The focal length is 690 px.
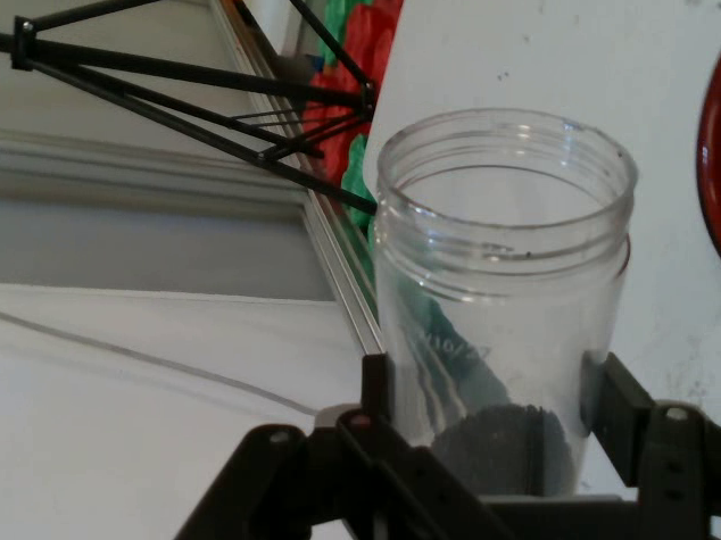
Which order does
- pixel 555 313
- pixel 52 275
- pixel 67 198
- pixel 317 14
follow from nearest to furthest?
pixel 555 313, pixel 52 275, pixel 67 198, pixel 317 14

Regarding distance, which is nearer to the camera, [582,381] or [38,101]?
[582,381]

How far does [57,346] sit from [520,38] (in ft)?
1.874

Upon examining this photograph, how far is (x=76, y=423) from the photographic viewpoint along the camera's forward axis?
0.675 metres

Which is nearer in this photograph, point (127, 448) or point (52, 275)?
point (127, 448)

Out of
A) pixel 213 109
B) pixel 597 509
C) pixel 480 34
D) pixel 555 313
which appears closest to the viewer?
pixel 597 509

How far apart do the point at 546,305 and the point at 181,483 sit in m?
0.578

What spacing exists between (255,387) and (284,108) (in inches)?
33.91

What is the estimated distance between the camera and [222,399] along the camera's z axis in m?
0.746

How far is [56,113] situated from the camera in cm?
124.7

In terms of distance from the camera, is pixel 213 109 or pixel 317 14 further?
pixel 213 109

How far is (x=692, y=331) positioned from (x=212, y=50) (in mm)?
1934

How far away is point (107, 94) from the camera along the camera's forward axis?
82.1 centimetres

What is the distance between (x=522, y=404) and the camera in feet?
0.501

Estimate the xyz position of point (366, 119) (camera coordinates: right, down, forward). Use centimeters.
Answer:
(0.9, -21.0, 96.1)

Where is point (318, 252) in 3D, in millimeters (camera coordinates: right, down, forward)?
(-62, -25, 1018)

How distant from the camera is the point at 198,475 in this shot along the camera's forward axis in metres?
0.654

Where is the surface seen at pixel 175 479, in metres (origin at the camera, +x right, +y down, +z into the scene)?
(-0.172, 0.196, 0.647)

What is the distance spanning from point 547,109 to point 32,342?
1.923ft

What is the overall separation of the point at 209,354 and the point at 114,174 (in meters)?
0.399

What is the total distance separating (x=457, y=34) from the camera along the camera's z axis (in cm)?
63.3

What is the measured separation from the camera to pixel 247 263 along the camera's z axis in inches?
39.84

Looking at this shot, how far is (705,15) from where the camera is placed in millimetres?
368
